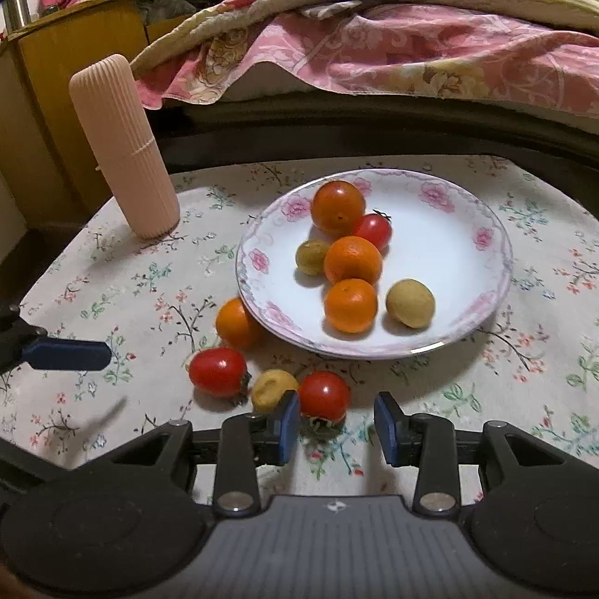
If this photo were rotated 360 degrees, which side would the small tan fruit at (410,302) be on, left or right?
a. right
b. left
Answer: a.
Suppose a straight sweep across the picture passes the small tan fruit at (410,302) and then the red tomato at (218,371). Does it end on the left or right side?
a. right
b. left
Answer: b.
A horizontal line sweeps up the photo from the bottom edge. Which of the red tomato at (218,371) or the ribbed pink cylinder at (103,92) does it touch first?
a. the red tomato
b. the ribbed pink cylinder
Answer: a.
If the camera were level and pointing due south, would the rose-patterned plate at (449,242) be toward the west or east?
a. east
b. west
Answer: b.
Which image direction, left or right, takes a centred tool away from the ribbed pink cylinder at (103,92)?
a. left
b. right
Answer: b.
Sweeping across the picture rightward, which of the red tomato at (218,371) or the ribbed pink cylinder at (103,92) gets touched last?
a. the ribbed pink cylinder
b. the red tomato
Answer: b.
